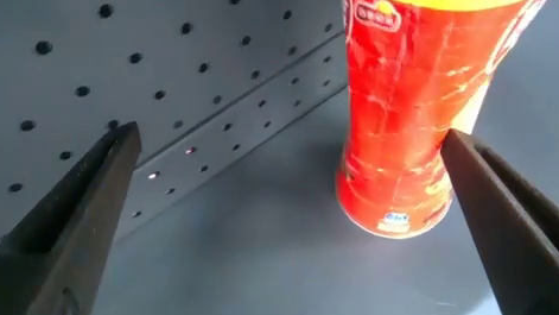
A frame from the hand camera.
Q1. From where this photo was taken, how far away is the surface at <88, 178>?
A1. around 9.7 cm

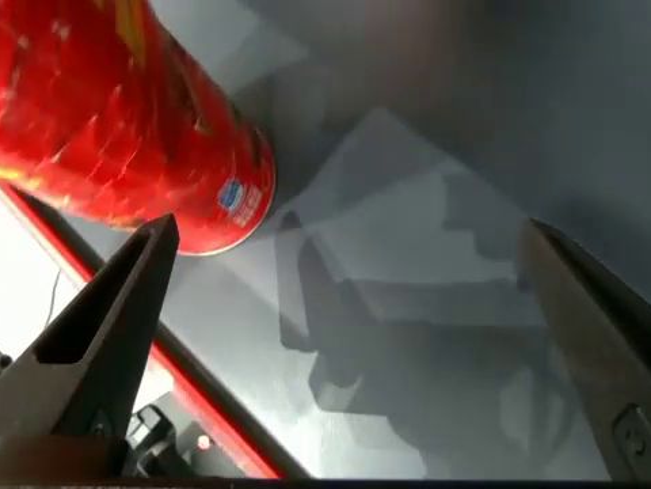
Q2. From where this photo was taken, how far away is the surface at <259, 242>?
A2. around 21.9 cm

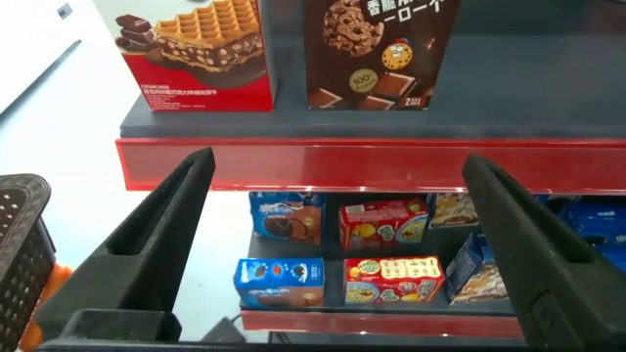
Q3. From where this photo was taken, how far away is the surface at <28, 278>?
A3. around 27.0 cm

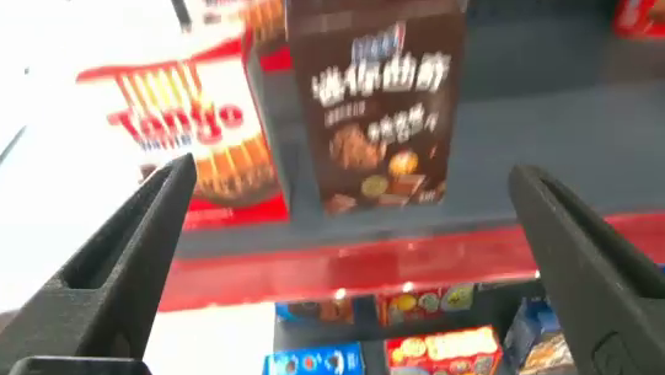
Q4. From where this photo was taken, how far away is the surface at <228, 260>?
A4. around 29.2 cm

